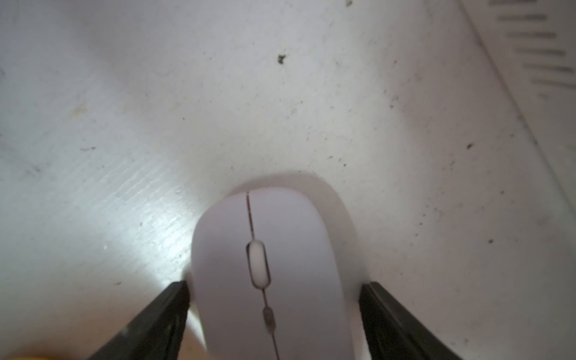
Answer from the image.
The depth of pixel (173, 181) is 9.2 cm.
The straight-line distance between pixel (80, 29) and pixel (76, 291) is 11.2 cm.
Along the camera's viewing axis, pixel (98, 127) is 8.9 cm out.
